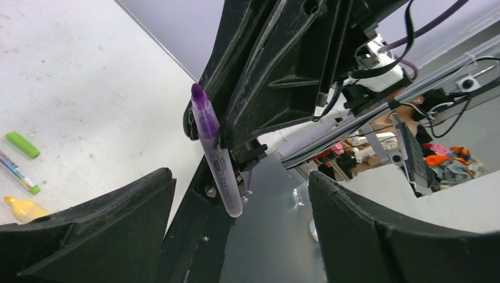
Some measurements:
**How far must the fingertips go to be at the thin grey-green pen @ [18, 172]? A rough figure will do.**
Measured from the fingertips, the thin grey-green pen @ [18, 172] is 337 millimeters away.

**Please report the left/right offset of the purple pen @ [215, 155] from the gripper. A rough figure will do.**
To line the gripper up with the purple pen @ [215, 155], it needs to move 10 millimeters left.

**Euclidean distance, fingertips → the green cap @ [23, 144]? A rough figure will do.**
The straight-line distance between the gripper tips and the green cap @ [23, 144] is 355 millimeters.

